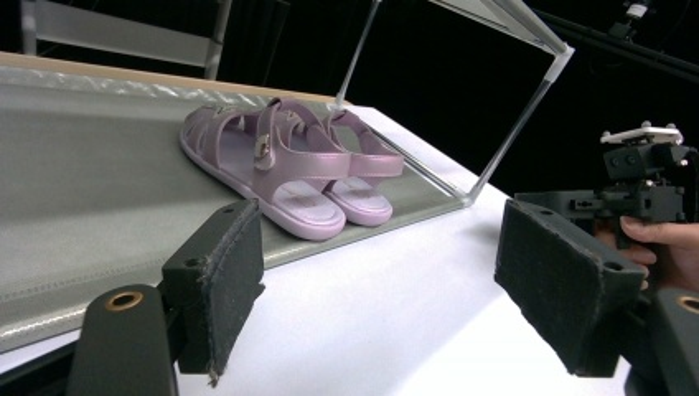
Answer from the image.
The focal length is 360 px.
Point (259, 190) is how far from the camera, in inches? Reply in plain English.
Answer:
Close to 9.8 inches.
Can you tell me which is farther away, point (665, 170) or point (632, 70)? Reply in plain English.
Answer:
Farther: point (632, 70)
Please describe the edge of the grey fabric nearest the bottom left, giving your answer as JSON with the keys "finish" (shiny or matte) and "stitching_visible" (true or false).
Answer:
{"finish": "shiny", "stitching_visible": true}
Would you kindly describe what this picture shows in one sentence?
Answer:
A pair of shiny pinkish-purple sandals rests on a grey fabric surface with a frame at its side, seen between two dark gripper jaws, while a hand holds a black device on the right.
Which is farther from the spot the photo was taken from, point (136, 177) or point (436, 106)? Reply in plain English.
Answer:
Point (436, 106) is the farther one.
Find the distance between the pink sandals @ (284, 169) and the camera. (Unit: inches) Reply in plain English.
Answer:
I'd say 9.2 inches.
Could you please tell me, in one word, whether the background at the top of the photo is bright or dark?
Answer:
Dark
